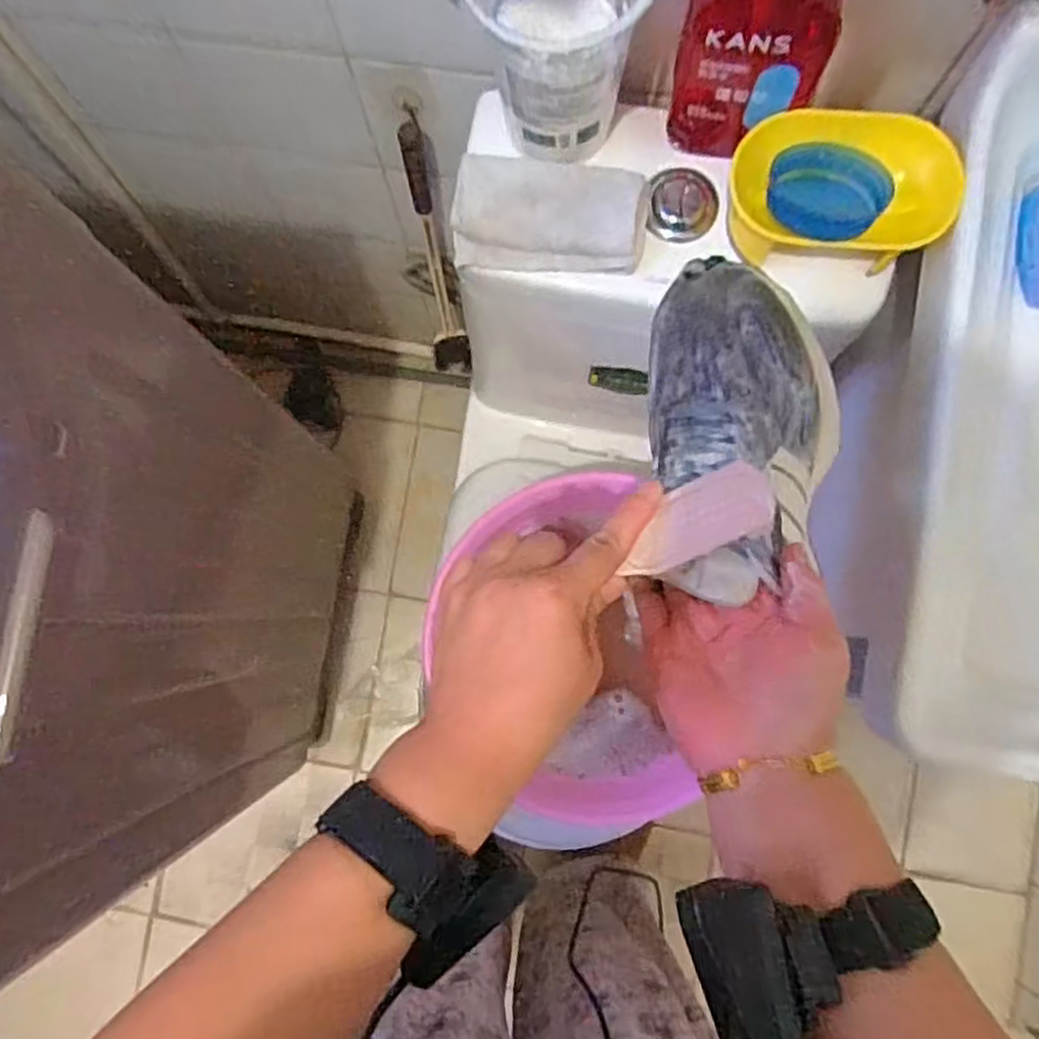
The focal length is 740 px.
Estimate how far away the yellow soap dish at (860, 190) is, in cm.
52.0
